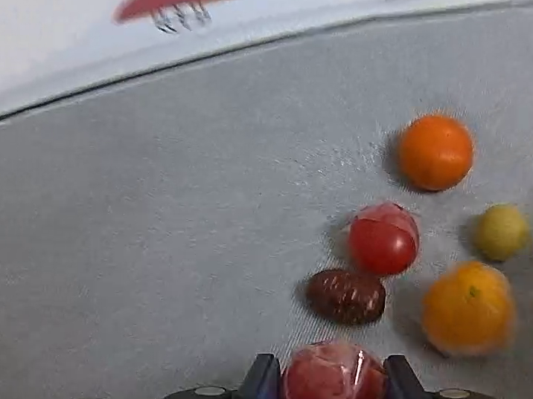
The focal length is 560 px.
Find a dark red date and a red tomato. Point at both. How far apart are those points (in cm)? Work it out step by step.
Dark red date: at (348, 296), depth: about 22.3 cm
Red tomato: at (383, 238), depth: about 23.0 cm
Offset in the image plane: about 2.8 cm
Depth offset = 23.0 - 22.3 = 0.7 cm
Straight-line distance = sqrt(offset in the image plane^2 + depth offset^2) = sqrt(2.8^2 + 0.7^2) = 2.9 cm
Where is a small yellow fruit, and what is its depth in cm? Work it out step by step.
Location: (502, 230)
Edge pixels: (473, 252), (523, 214)
Size in pixels = sqrt((523 - 473)^2 + (252 - 214)^2) = 63 px
True size: about 2.9 cm
Distance from the camera = focal length * true size / size in pixels = 560 * 2.9 / 63 = 25.8 cm
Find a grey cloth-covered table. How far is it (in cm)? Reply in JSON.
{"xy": [53, 303], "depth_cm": 21.4}
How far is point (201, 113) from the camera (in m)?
0.28
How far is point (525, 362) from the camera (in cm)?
22.7
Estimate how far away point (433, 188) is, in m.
0.26
